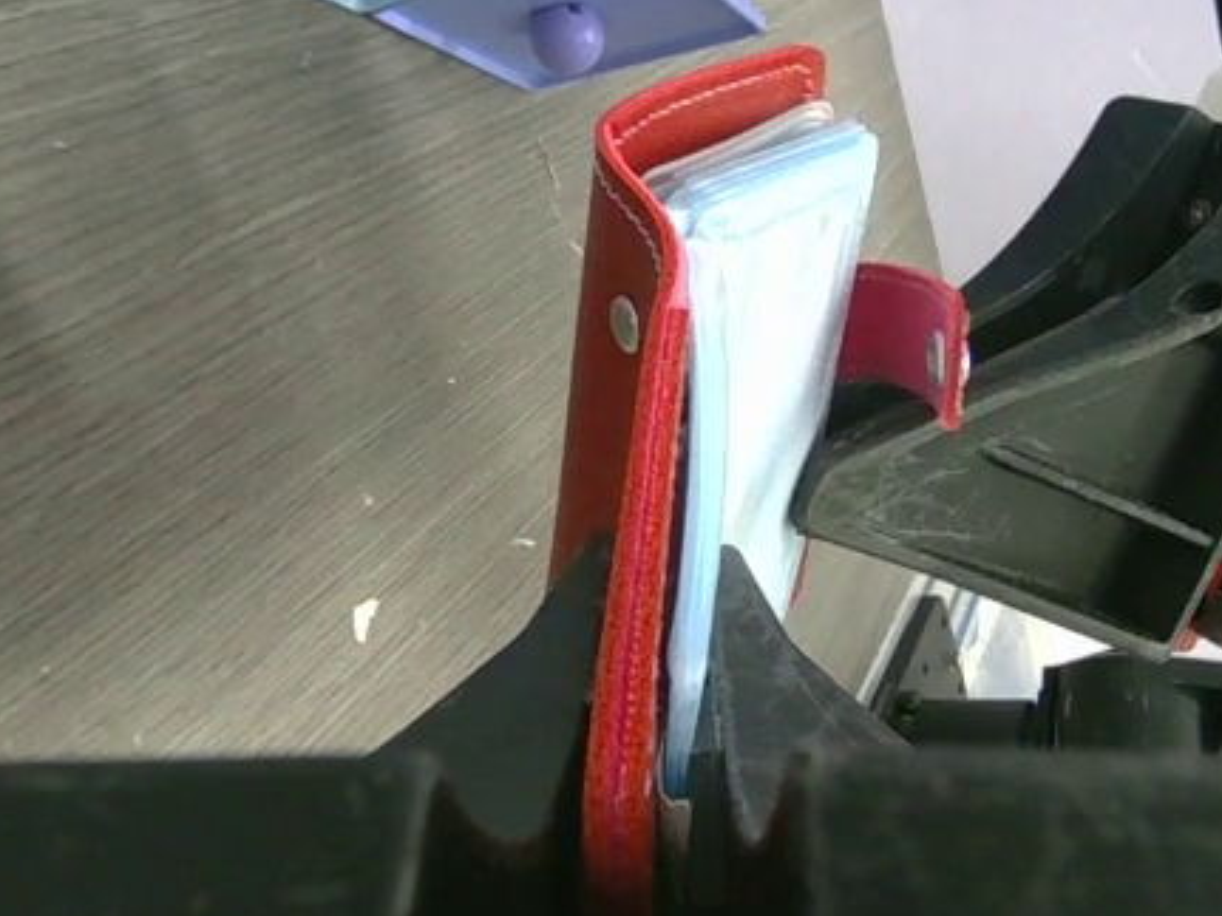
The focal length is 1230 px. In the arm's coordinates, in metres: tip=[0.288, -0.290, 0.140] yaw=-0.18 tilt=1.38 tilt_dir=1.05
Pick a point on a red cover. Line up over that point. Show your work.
Red cover: pixel (903, 336)
Spot straight below the gripper: (20, 629)
Gap right in the image ≈ 0.047 m
Gap up in the image ≈ 0.041 m
Image right, in the arm's axes = (cos(yaw), sin(yaw)) = (cos(-0.18), sin(-0.18)) = (0.984, -0.179)
Image up, in the arm's axes = (-sin(yaw), cos(yaw)) = (0.179, 0.984)
Move = gap right × image right + gap up × image up = 0.047 × (0.984, -0.179) + 0.041 × (0.179, 0.984) = (0.054, 0.032) m
New position = tip + move = (0.288, -0.290) + (0.054, 0.032) = (0.342, -0.258) m
Distance to move = √(0.054² + 0.032²) = 0.063 m
Lined up to begin with (within 0.02 m)? 0.063 ≥ 0.02, so no
